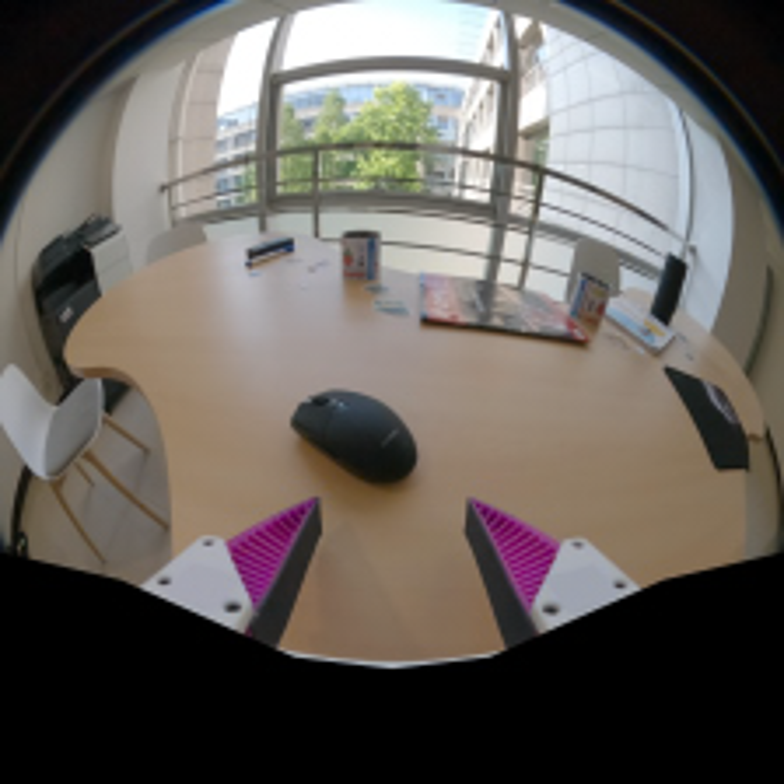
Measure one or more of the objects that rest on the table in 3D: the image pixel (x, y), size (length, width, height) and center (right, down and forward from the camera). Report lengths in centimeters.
black computer mouse: [358, 432]; [10.2, 5.0, 3.7]; [-2.9, 3.4, 23.6] cm

